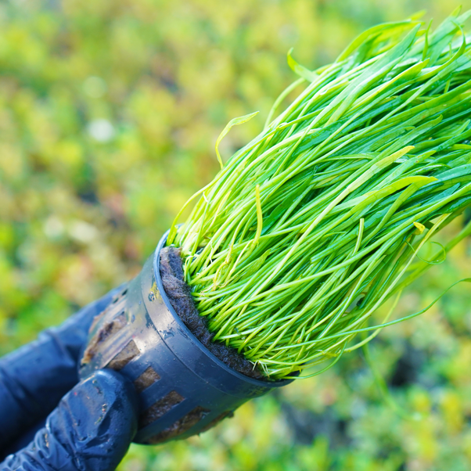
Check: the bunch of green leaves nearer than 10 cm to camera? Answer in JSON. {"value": false}
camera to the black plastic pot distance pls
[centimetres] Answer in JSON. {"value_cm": 22.7}
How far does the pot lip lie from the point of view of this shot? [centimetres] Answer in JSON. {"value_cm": 22.1}
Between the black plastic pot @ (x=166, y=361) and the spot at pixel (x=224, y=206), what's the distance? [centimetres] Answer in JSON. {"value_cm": 6.4}
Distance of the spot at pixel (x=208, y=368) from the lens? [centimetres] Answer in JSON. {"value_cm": 22.2}
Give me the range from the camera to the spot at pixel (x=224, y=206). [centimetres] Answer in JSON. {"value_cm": 22.7}
